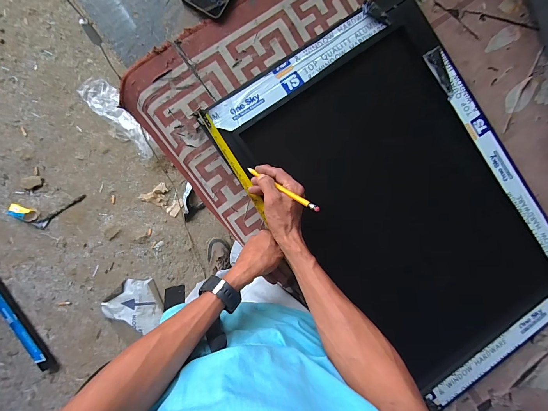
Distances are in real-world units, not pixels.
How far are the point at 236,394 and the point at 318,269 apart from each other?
17.7 centimetres

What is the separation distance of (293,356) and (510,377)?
53.4 centimetres

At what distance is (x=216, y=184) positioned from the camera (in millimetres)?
512

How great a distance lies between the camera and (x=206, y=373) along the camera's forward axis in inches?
12.48

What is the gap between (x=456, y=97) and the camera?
1.743ft

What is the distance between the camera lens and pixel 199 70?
505mm

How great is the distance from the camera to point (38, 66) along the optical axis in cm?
116.4

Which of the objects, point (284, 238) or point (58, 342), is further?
point (58, 342)

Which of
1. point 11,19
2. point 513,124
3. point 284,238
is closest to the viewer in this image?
point 284,238

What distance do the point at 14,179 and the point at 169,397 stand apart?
129.1 cm

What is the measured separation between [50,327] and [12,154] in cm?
71.3

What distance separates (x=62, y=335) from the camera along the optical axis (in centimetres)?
114.8

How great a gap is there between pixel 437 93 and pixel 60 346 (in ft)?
5.025

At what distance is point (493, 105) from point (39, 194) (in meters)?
1.514

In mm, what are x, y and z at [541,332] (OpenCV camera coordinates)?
(544, 259, 577)

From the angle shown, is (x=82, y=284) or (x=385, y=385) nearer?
(x=385, y=385)

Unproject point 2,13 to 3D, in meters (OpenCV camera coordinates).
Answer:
(-1.088, -0.771, 1.138)

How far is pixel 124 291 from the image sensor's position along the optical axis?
46.92 inches

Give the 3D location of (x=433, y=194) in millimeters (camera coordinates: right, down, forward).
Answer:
(337, -23, 598)

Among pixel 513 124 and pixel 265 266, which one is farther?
pixel 513 124

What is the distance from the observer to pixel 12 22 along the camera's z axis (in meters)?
1.144

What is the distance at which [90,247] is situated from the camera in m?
1.174

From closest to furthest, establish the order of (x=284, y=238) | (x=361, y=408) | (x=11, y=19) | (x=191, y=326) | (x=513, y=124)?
(x=361, y=408)
(x=191, y=326)
(x=284, y=238)
(x=513, y=124)
(x=11, y=19)
